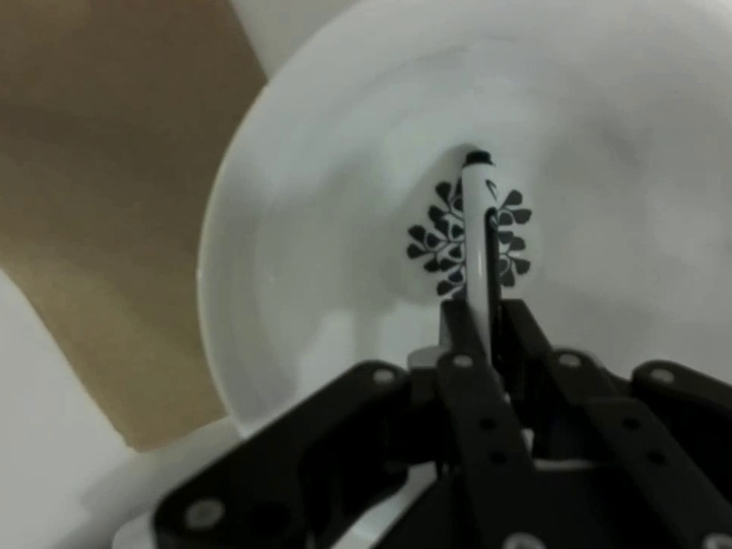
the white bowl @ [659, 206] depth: 0.156 meters
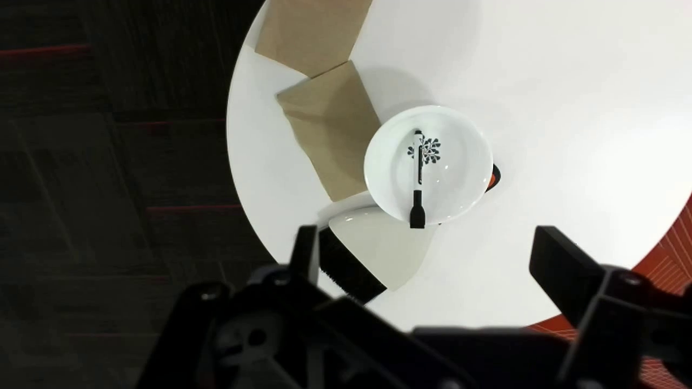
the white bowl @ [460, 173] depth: 0.493 meters
